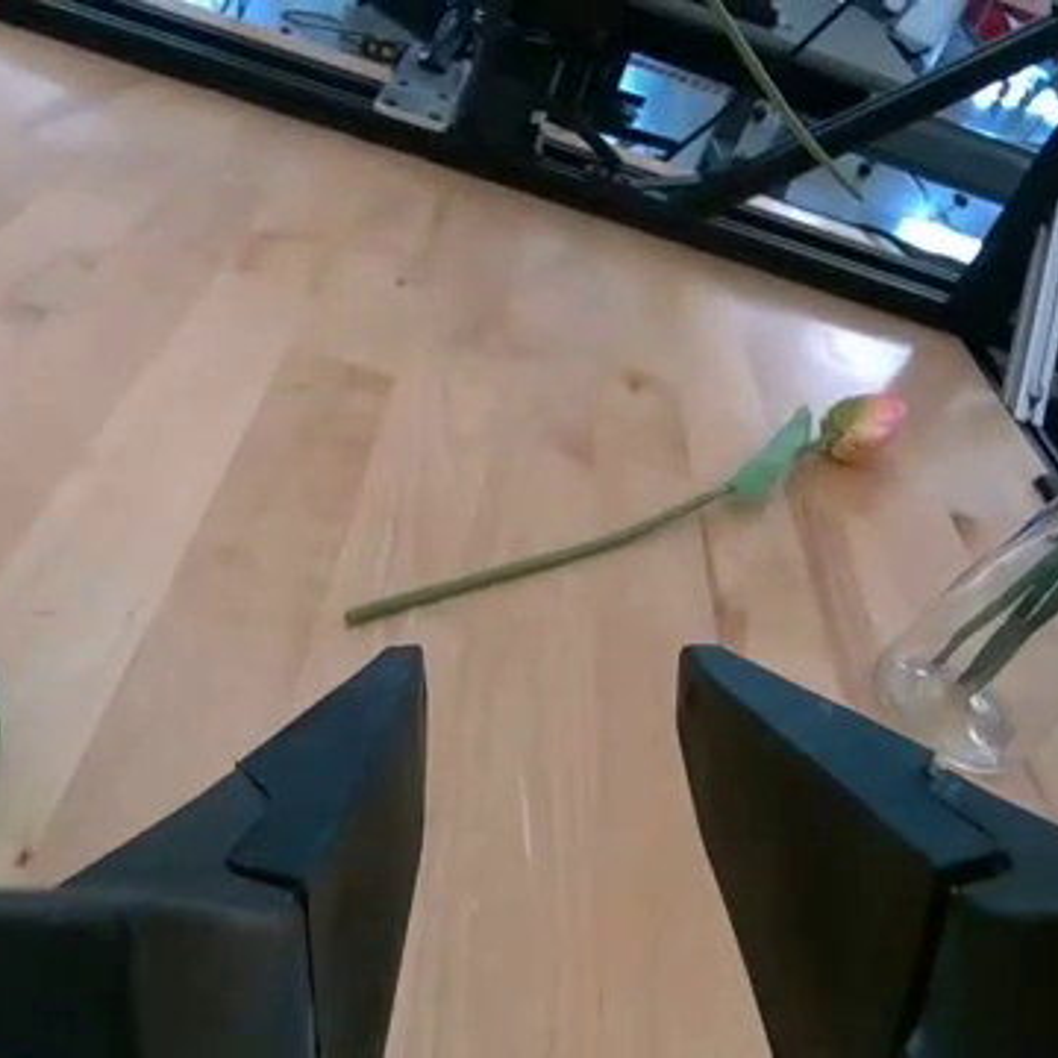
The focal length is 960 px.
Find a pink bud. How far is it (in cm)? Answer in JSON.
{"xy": [862, 421], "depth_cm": 47.6}
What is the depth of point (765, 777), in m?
0.082
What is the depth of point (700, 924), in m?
0.255
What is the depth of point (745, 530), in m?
0.412
